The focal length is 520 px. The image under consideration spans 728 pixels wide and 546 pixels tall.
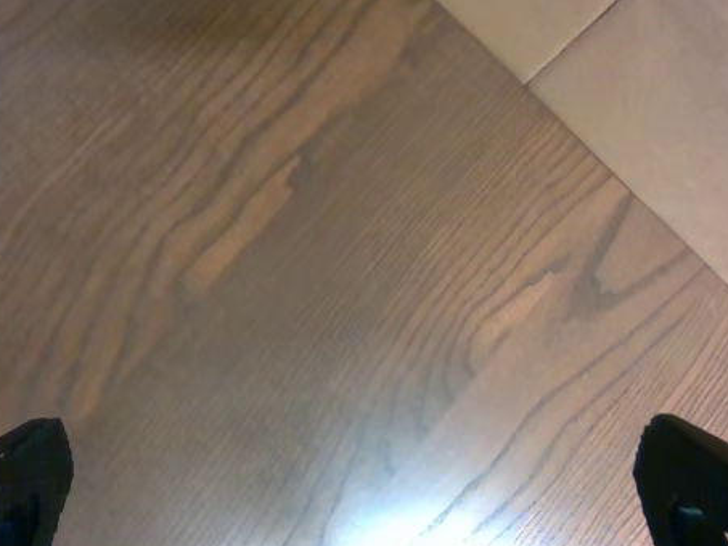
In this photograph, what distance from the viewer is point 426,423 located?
0.36 m

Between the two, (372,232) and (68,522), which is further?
(372,232)

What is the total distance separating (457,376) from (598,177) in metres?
0.18

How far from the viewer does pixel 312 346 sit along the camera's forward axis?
0.36 metres

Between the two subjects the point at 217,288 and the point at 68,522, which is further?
the point at 217,288

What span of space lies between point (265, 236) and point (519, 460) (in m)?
0.24

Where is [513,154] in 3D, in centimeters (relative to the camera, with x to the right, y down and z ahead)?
(11.0, -8.7, 38.5)

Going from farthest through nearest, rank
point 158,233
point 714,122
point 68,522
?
1. point 158,233
2. point 714,122
3. point 68,522

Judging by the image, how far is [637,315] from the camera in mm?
394

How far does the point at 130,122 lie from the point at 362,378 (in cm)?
23.2

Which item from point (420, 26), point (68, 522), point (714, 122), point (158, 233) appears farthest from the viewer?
point (420, 26)

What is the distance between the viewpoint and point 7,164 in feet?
1.09

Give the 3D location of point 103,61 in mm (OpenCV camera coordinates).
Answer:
(-174, -141, 343)

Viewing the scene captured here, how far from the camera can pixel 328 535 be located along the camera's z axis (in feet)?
1.15

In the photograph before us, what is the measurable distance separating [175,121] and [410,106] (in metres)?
0.16

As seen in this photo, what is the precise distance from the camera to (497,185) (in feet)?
1.25

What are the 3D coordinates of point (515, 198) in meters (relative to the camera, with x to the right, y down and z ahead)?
(0.111, -0.055, 0.383)

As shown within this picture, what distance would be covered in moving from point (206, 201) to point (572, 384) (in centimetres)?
29.2

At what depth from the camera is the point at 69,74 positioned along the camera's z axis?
1.113ft

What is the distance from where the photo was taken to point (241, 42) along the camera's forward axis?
358mm

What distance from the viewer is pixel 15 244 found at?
1.081 feet

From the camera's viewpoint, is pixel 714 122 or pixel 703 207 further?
pixel 703 207

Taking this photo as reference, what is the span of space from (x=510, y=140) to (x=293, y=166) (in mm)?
160
